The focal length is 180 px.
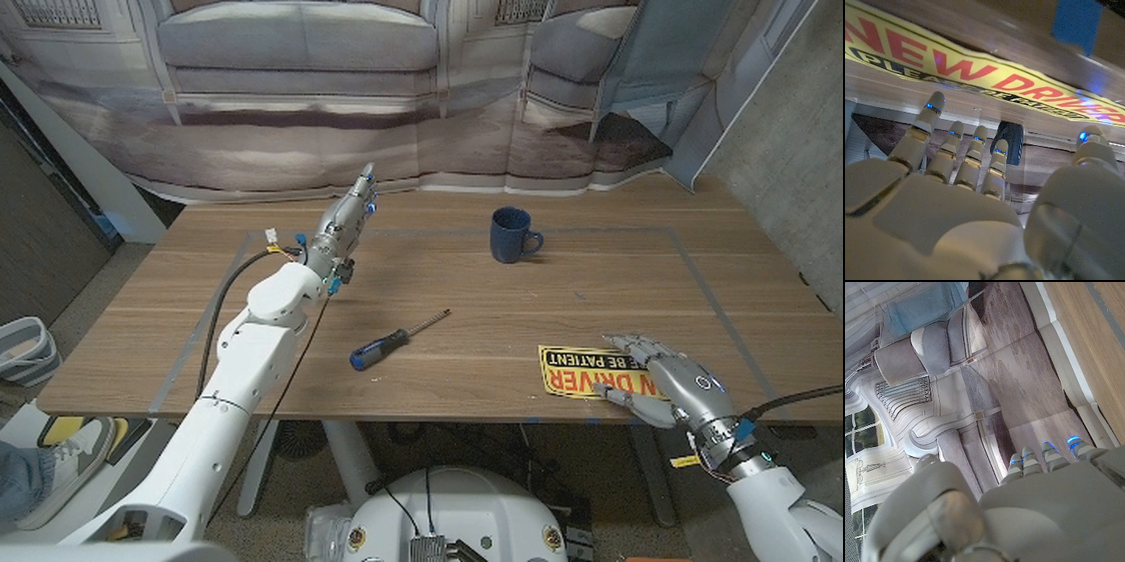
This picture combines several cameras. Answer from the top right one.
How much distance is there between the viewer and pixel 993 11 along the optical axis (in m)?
0.07

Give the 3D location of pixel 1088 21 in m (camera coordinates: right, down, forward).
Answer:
(0.046, -0.049, 0.079)

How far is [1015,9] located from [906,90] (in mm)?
248

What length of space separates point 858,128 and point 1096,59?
772mm

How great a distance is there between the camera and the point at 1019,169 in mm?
779

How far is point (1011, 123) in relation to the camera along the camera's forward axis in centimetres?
46.6

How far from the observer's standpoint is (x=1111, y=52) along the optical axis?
0.09 m

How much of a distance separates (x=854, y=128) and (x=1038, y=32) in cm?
77.1

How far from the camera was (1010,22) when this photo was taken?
7.0cm

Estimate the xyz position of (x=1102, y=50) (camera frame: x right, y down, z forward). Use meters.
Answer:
(0.056, -0.039, 0.083)

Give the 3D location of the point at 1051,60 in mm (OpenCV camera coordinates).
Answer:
(35, -38, 91)

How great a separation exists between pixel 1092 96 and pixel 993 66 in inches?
3.09

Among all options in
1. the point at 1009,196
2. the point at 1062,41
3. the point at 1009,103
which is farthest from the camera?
the point at 1009,196

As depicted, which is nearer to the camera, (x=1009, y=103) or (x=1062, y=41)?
(x=1062, y=41)

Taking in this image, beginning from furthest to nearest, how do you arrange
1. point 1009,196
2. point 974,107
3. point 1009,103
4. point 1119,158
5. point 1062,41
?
point 1119,158 → point 1009,196 → point 974,107 → point 1009,103 → point 1062,41

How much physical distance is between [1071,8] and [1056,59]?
0.066ft

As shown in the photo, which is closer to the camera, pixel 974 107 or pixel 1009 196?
pixel 974 107

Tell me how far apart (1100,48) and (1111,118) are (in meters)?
0.13

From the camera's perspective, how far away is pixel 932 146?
66.7 centimetres

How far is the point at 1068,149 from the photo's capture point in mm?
833

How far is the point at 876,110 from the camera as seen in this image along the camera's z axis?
0.66 metres

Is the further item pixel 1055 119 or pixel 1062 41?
pixel 1055 119

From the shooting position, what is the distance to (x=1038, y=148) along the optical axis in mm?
809
